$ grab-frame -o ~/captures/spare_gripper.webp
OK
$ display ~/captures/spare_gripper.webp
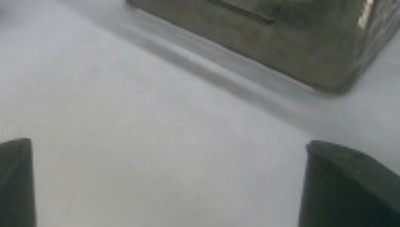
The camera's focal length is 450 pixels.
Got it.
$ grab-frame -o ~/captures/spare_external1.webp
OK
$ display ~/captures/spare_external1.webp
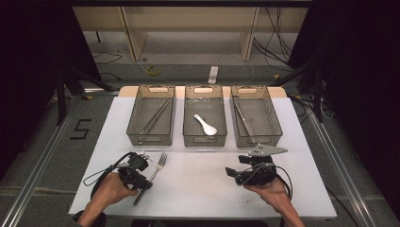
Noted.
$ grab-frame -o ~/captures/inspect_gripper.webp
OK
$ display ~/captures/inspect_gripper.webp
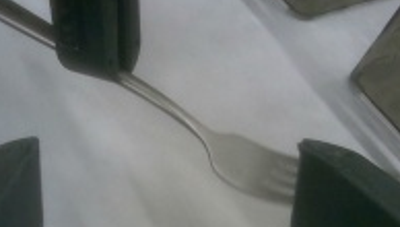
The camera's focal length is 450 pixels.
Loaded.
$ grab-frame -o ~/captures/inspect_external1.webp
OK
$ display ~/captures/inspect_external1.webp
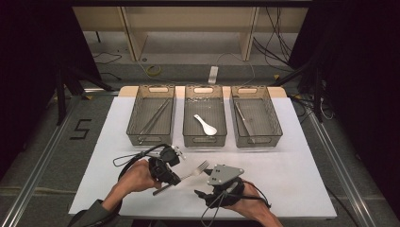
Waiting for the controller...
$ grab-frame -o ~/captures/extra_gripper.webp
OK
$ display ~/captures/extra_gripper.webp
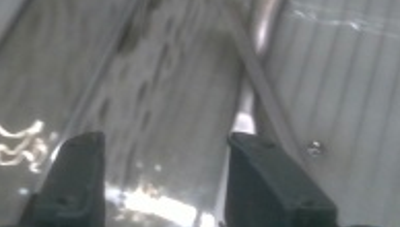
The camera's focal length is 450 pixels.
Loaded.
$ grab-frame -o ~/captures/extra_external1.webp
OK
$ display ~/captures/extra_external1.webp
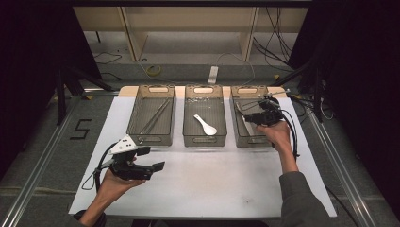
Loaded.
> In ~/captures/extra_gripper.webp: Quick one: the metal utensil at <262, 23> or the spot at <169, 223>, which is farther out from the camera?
the metal utensil at <262, 23>
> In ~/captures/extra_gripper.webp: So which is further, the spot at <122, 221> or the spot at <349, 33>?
the spot at <349, 33>
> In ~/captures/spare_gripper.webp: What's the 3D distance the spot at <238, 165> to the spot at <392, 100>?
0.08 metres
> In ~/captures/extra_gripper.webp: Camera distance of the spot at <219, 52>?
0.24 metres
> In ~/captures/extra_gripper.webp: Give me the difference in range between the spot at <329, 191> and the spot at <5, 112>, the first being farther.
0.04 metres
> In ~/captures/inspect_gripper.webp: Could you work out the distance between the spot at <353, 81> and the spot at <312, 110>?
0.04 metres
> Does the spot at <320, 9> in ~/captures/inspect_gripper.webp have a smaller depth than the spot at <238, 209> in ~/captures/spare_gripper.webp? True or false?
false
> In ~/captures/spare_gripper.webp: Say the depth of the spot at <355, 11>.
0.19 metres
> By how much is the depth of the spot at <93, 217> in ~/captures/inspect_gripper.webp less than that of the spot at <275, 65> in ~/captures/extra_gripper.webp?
0.05 metres
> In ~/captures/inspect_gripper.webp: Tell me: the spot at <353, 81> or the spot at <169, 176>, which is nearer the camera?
the spot at <169, 176>
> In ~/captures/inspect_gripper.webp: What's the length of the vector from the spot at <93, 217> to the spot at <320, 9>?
0.20 metres
